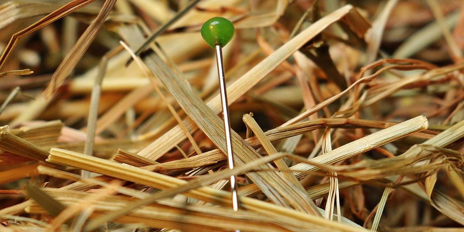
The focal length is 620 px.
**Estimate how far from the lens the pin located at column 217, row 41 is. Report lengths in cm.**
Approximately 8.5 centimeters.

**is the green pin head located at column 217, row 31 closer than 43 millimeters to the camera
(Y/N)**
N

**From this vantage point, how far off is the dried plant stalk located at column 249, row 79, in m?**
That's 0.091 meters.

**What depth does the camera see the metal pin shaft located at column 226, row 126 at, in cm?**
Estimated at 8.2 centimeters.

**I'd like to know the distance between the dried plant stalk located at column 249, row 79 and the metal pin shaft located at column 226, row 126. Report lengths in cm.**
I'd say 1.2 centimeters.

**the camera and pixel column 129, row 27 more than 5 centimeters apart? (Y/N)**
Y

